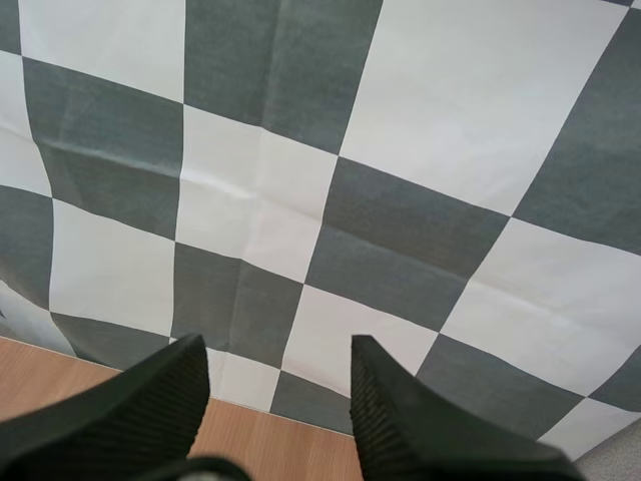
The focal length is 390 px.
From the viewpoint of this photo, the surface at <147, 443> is 9.2 centimeters away.
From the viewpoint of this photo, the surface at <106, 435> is 7.7 centimeters away.
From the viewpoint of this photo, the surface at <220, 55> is 33.3 centimeters away.
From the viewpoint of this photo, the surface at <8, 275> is 52.2 centimeters away.
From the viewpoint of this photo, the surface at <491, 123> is 30.9 centimeters away.
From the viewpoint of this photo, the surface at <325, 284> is 43.4 centimeters away.
